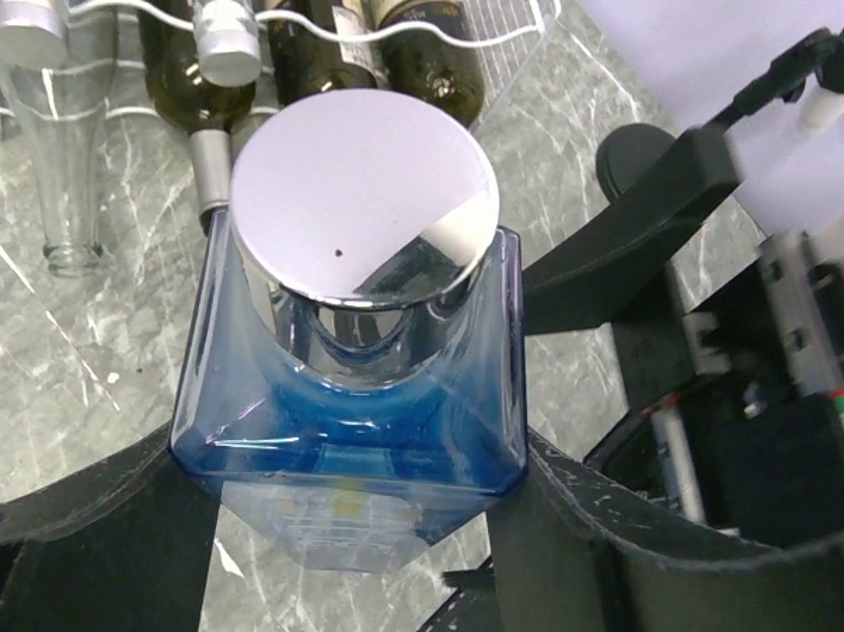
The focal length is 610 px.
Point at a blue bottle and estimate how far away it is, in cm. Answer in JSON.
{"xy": [351, 414], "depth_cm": 9.8}
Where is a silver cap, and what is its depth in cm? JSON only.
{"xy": [363, 189], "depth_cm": 7.5}
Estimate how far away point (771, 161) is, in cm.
62.3
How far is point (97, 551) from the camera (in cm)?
7.8
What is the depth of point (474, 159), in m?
0.08
